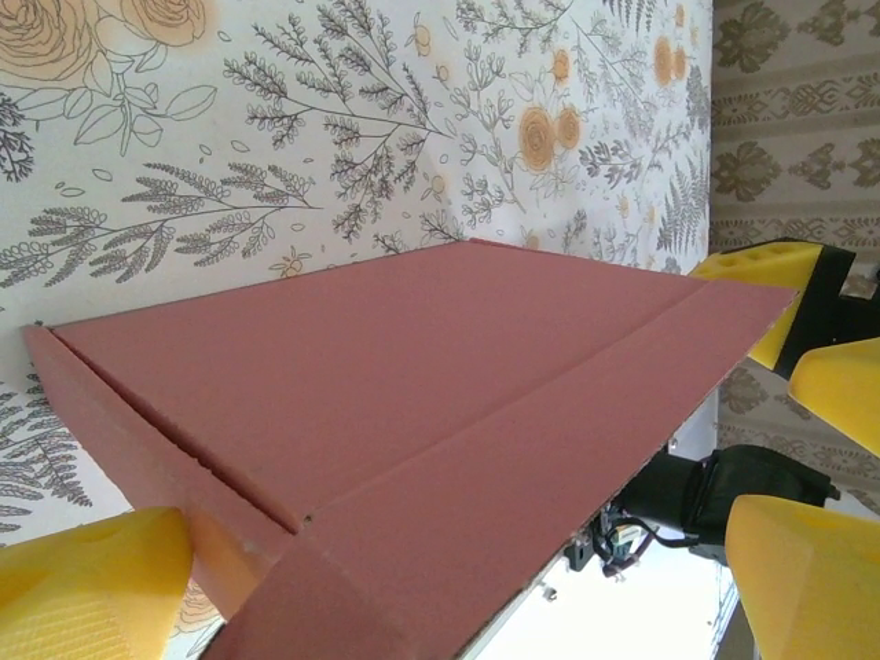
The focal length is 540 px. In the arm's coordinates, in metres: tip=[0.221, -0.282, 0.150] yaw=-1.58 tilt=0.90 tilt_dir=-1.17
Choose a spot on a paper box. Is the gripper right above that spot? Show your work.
Paper box: at (380, 436)
Spot straight below the gripper: (152, 400)
Error right in the image ≈ -0.001 m
Error up in the image ≈ 0.013 m (measured in the arm's xy plane; from this camera angle, the point appears below the landing spot)
Image right, in the arm's axes = (cos(yaw), sin(yaw)) = (cos(-1.58), sin(-1.58)) = (-0.009, -1.000)
Image up, in the arm's axes = (-sin(yaw), cos(yaw)) = (1.000, -0.009)
Move = error right * image right + error up * image up = -0.001 * (-0.009, -1.000) + 0.013 * (1.000, -0.009) = (0.013, 0.001) m
Goal = tip + move = (0.221, -0.282) + (0.013, 0.001) = (0.234, -0.281) m
Distance to move = sqrt(0.013^2 + 0.001^2) = 0.013 m
Lined up (within 0.02 m)? 0.013 < 0.02, so yes
